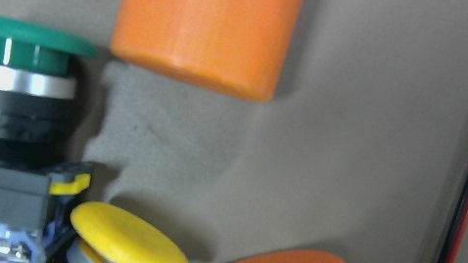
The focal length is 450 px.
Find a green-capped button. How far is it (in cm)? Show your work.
Position in the image: (10, 42)
Opposite edges: (13, 67), (24, 21)
Size in pixels = √((24 − 13)² + (67 − 21)²) = 47 px
Physical size ≈ 1.2 cm
Distance from the camera = focal length × physical size ÷ size in pixels = 450 × 1.2 ÷ 47 = 11.5 cm
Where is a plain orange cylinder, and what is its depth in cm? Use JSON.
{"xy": [206, 19], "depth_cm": 10.5}
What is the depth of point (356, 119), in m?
0.151
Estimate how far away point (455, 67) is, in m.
0.150
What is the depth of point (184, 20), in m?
0.105
